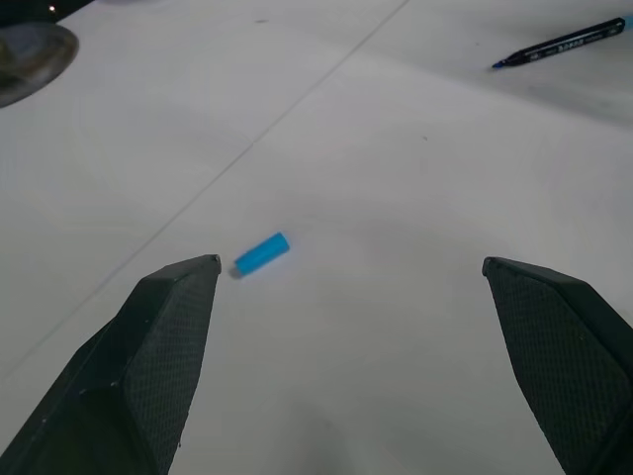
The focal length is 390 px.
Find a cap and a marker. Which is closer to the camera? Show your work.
Cap: at (262, 254), depth ≈ 22.5 cm
Marker: at (559, 45), depth ≈ 28.6 cm
Comparison: 22.5 < 28.6
Answer: cap
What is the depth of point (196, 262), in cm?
9.2
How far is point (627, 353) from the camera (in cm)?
5.9
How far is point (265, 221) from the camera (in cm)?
24.7
